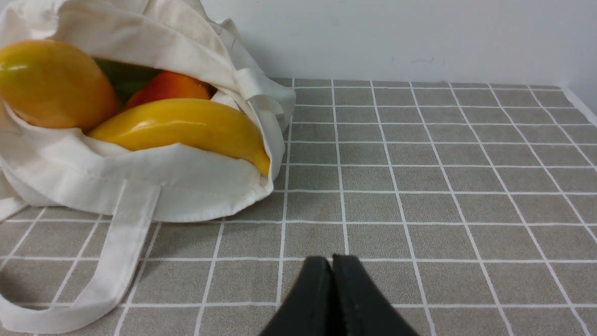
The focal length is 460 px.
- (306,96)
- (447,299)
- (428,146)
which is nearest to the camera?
(447,299)

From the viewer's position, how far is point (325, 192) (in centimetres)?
39.4

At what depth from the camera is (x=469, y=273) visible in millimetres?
318

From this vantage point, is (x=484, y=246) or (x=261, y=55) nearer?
(x=484, y=246)

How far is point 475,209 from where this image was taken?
374mm

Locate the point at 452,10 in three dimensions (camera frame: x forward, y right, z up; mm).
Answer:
(525, 177, 181)

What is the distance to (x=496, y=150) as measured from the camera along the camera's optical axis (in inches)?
17.70

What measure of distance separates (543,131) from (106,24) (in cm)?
42.8

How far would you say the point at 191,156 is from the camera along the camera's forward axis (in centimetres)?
32.4

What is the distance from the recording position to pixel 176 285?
0.315 metres

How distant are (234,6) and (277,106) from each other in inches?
8.18

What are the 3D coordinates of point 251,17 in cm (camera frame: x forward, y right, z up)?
(54.0, -5.5, 17.6)

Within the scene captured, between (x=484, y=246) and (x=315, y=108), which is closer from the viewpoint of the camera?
(x=484, y=246)

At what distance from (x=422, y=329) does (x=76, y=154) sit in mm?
242

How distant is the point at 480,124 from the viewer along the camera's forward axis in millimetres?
493

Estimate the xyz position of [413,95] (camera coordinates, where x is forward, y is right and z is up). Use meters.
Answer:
(0.548, 0.137, 0.087)

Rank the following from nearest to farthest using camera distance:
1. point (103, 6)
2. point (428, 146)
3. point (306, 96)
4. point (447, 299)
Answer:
point (447, 299) → point (103, 6) → point (428, 146) → point (306, 96)

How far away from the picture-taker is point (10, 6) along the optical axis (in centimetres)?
32.0

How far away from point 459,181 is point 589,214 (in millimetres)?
105

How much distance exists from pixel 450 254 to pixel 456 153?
0.141 metres

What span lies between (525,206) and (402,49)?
0.259 metres

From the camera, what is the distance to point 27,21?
0.320m

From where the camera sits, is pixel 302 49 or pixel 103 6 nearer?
pixel 103 6
